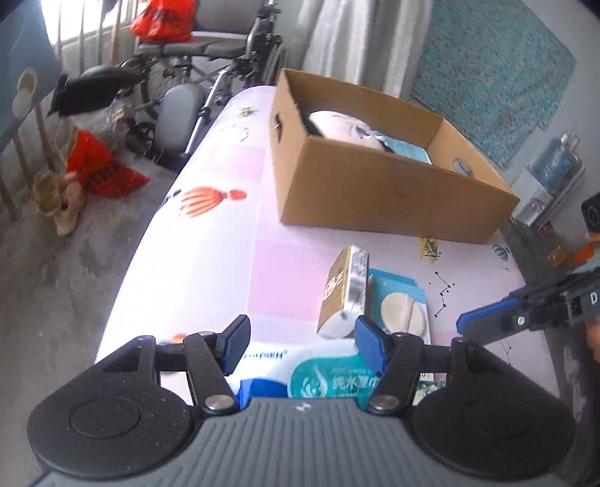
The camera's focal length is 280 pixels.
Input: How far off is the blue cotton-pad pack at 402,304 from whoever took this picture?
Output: Roughly 27.3cm.
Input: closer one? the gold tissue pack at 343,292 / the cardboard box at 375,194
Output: The gold tissue pack is in front.
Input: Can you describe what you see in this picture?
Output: A gripper is held over a table with a pink and white patterned cover, where a large open box and several packaged items sit, with a wheelchair in the background.
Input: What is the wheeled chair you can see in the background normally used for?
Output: Helping people with limited mobility get around
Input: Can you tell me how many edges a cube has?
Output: A cube has twelve edges.
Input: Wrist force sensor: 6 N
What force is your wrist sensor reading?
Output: 6 N
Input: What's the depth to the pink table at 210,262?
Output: 28.9cm or so.
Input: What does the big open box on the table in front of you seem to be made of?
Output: Brown cardboard
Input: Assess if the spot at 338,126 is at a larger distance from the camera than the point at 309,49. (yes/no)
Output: no
